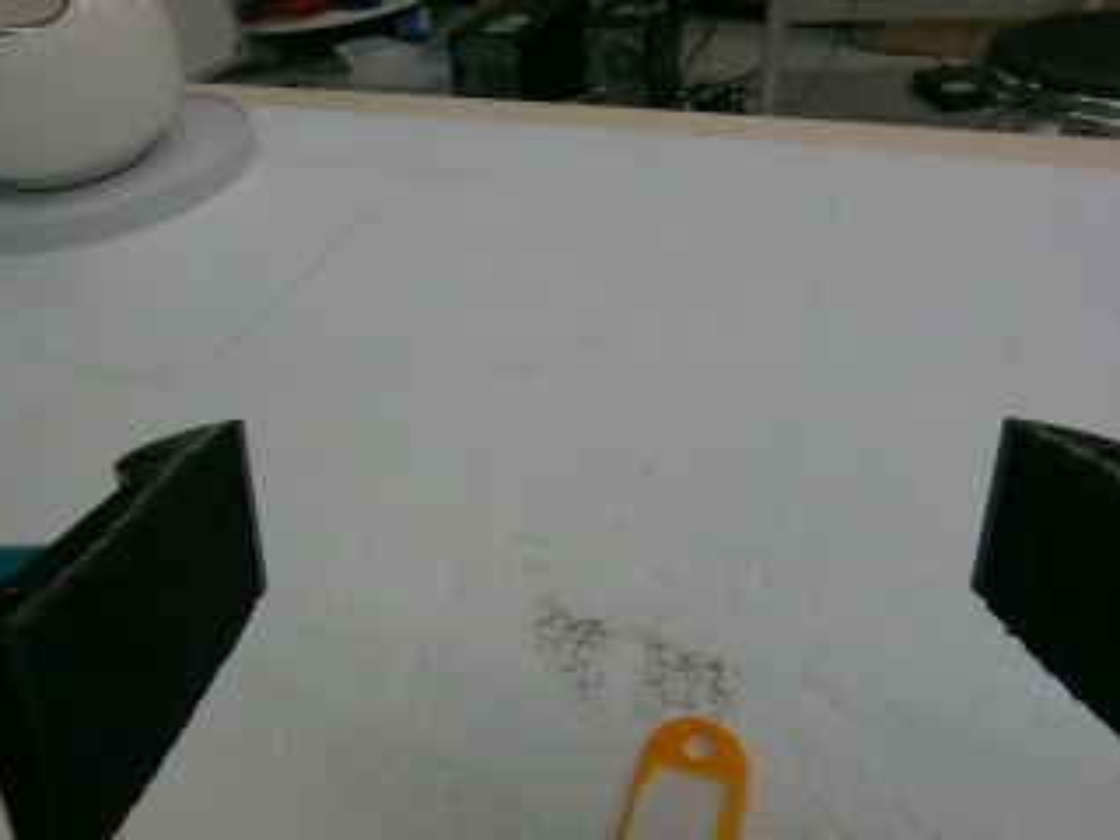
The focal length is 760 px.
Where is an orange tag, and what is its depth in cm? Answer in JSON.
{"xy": [687, 799], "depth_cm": 15.2}
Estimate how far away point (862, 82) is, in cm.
203.6
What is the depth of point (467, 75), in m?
1.574
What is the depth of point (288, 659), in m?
0.186
